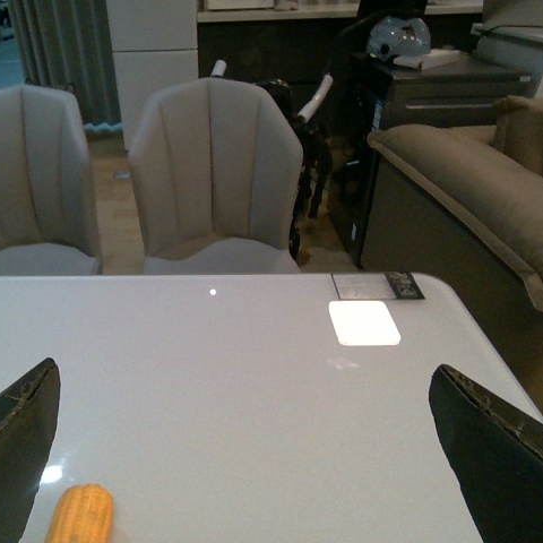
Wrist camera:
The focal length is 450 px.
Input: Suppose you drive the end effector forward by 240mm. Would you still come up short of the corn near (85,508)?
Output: no
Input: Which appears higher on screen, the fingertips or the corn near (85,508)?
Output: the fingertips
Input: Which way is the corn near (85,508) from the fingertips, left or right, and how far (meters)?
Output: 0.111m left
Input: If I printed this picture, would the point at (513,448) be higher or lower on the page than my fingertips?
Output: lower
